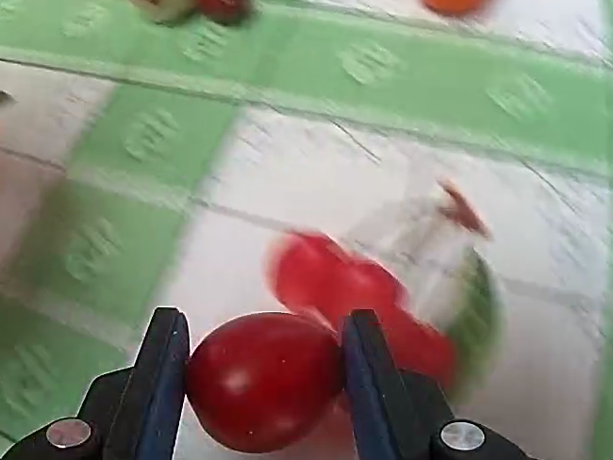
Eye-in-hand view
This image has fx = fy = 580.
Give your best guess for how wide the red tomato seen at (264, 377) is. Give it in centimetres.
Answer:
Approx. 3.2 centimetres
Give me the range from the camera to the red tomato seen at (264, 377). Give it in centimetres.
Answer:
Approx. 10.5 centimetres
